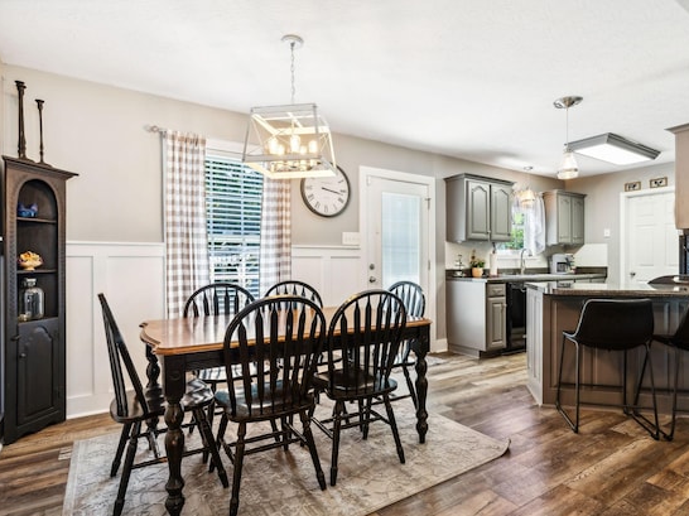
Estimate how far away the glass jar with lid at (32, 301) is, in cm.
271.5
